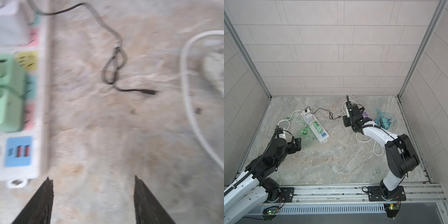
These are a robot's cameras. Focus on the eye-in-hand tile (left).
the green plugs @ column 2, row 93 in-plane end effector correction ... 10 cm left, 2 cm up
